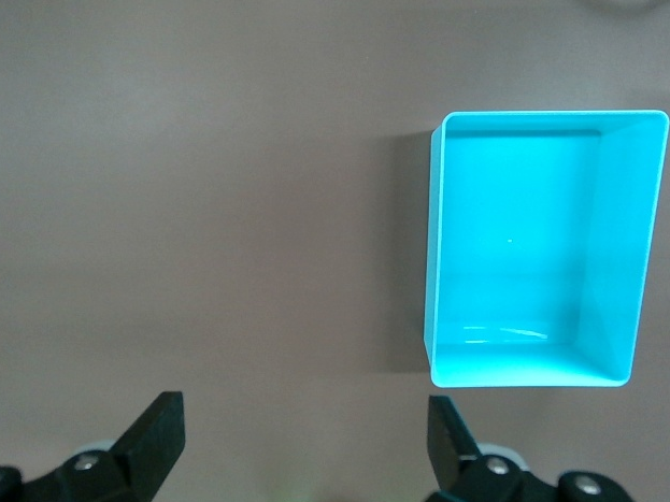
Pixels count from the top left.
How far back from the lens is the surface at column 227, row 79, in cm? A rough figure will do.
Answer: About 53 centimetres.
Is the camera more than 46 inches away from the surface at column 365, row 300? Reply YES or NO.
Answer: NO.
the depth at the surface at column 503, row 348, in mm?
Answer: About 590 millimetres.
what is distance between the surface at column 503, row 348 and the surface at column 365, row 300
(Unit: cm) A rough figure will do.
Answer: About 21 centimetres.
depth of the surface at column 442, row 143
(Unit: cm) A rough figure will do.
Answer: About 46 centimetres.
